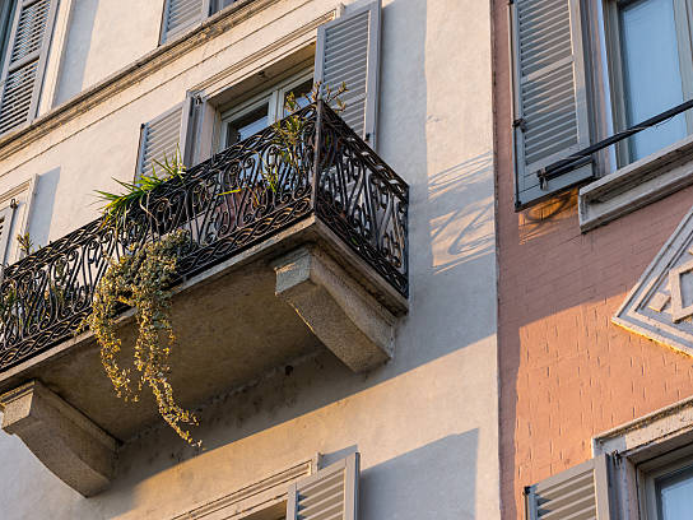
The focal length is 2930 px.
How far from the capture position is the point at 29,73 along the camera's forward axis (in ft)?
88.2

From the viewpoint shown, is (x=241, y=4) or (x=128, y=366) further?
(x=241, y=4)

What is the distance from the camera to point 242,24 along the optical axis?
23.3m

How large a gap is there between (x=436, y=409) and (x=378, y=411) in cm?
60

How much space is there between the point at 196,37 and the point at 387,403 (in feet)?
22.8

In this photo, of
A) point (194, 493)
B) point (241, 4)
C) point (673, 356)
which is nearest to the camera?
point (673, 356)

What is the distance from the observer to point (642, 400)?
50.2ft

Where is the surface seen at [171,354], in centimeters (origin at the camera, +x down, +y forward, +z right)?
(60, 1869, -112)

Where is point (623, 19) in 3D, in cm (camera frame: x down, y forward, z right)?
(-156, 1904, 180)

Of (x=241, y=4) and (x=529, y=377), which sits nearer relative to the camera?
(x=529, y=377)

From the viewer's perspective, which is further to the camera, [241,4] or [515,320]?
[241,4]

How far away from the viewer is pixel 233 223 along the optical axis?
18.1 meters

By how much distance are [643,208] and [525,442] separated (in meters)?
1.61

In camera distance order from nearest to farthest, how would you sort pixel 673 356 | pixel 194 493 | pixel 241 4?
pixel 673 356
pixel 194 493
pixel 241 4

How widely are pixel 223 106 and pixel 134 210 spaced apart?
11.2 ft

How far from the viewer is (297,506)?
17002 millimetres

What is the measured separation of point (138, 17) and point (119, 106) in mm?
1565

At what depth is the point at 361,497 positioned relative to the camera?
16788 millimetres

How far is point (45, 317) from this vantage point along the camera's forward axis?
63.9ft

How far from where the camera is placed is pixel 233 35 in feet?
76.5

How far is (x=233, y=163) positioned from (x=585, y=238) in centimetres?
286

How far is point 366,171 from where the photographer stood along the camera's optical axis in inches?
721

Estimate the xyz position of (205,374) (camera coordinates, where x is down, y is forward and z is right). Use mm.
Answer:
(737, 18960, -910)
